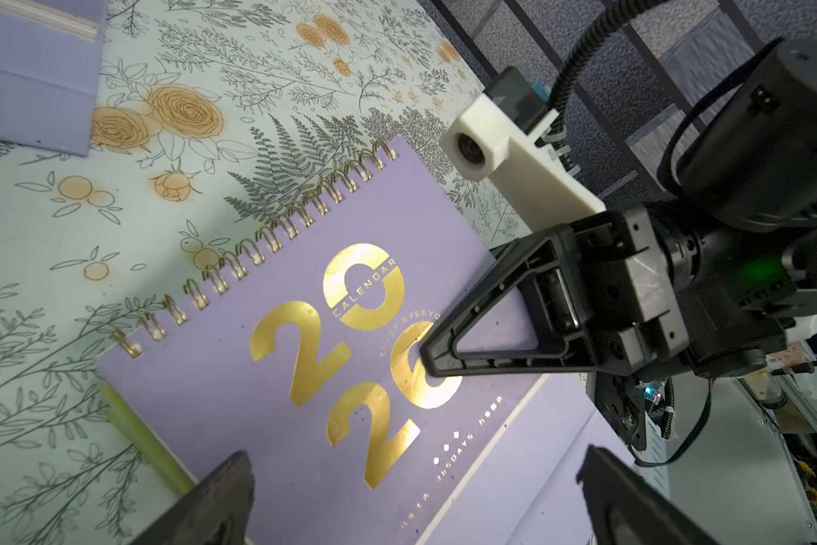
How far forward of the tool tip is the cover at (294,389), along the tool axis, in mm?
40 mm
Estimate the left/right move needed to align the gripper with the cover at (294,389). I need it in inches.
1.9 in left
